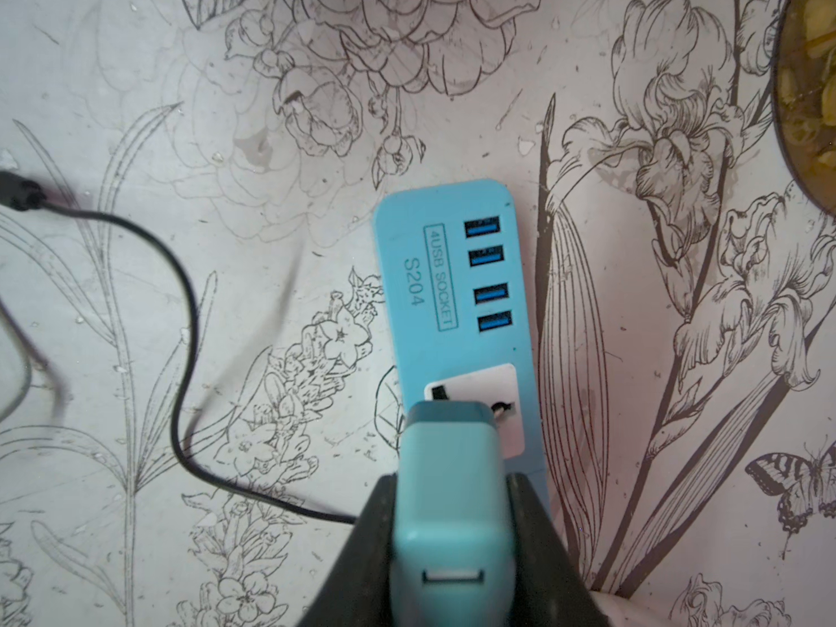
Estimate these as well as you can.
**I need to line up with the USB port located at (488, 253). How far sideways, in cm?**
1.2 centimetres to the right

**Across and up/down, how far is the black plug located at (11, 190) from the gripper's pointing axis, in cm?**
14.0 centimetres to the left / 5.8 centimetres up

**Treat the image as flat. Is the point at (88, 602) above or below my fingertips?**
below

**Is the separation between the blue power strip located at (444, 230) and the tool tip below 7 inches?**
yep

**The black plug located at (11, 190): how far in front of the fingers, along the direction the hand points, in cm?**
around 5.5 centimetres

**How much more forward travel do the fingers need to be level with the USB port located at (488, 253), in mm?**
around 58 millimetres

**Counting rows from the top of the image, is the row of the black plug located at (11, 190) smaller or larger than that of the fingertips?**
smaller

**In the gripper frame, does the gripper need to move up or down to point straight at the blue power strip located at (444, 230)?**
up

